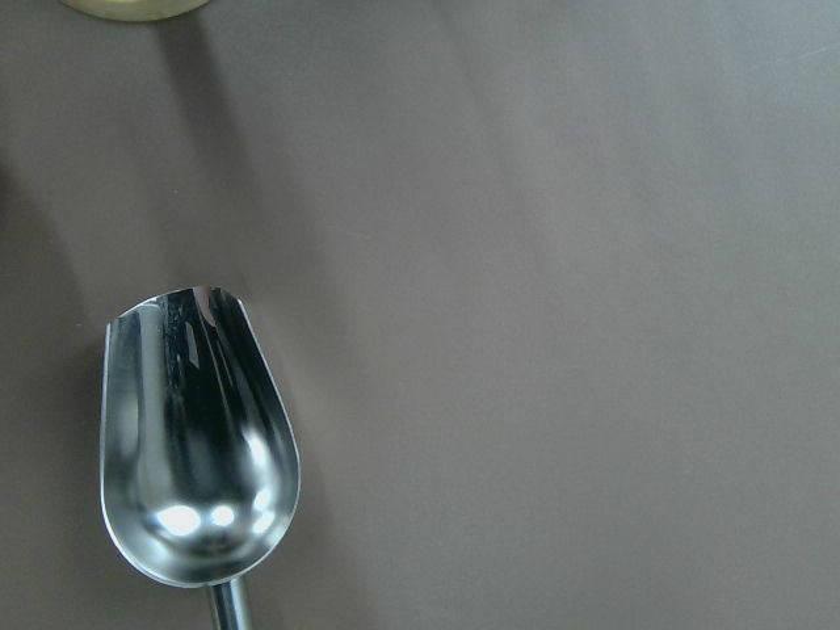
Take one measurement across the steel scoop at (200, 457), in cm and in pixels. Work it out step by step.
True size ≈ 14.9 cm
Endpoints: (200, 288), (200, 587)
Apparent size = 587 − 288 = 299 px
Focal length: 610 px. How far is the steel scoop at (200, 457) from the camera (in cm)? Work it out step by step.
Distance = focal length × true size / apparent size = 610 × 14.9 / 299 = 30.4 cm
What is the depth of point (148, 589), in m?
0.336
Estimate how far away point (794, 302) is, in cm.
35.5
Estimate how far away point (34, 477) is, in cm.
33.1
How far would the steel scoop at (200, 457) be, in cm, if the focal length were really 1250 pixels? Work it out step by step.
Distance = focal length × true size / apparent size = 1250 × 14.9 / 299 = 62.3 cm
